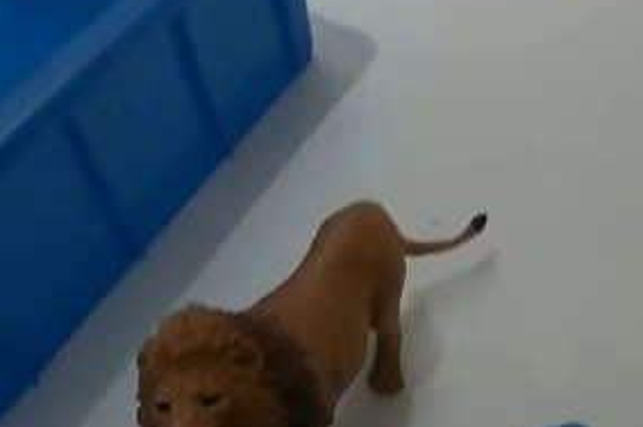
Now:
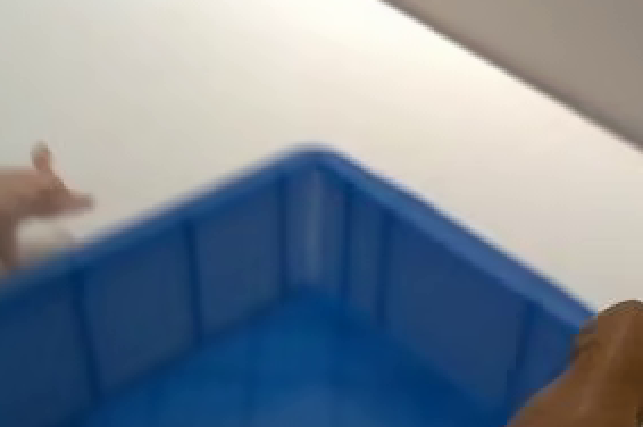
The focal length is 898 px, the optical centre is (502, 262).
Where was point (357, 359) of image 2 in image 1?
[41, 8]
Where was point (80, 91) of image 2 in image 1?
out of view
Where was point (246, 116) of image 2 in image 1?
out of view
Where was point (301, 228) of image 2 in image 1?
out of view
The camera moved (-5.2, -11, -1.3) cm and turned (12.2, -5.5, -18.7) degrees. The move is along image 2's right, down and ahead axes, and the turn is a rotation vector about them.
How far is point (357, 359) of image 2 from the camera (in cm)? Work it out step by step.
In image 1: (41, 8)
Lens distortion: small
With the camera's turn undone = (41, 8) rotated by (-12.2, 5.5, 18.7) degrees = (229, 100)
Shift in y = 100 - 359 = -259 px
Pixels from centre = 100 - 262 = -162 px
Depth = (focal length · move down - pixels from centre · move ahead) / shift = (898 · (-11) - (-162) · (-1.3)) / (-259) = (-9878 - 210.6) / (-259) = -10088.6 / (-259) = 39.0 cm
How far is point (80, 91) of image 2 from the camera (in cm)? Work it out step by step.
In image 1: out of view, so can't triangulate
Estimated depth ≈ 51.2 cm
